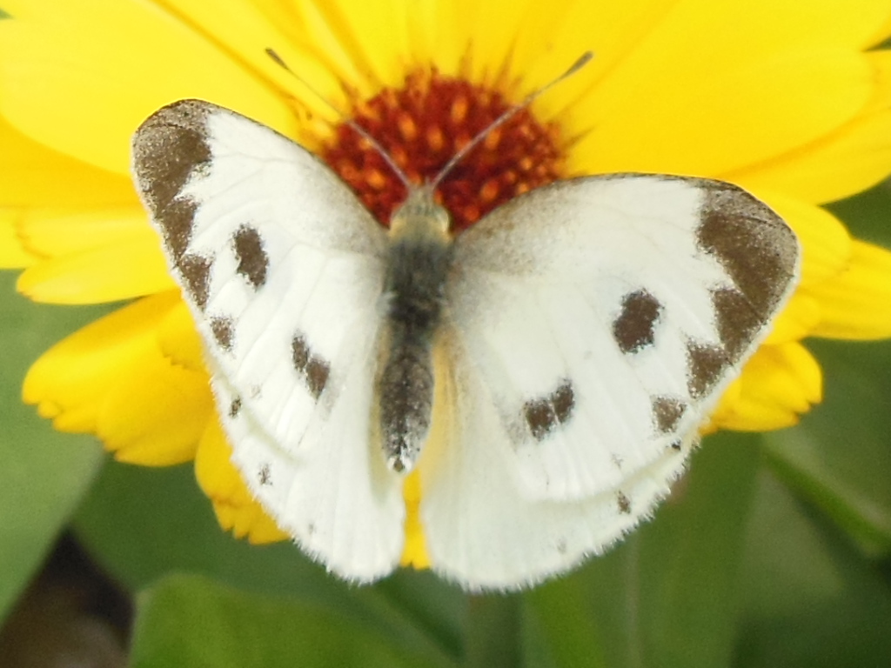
| the yellow petal at (713,108) range from camera | 0.119 meters |
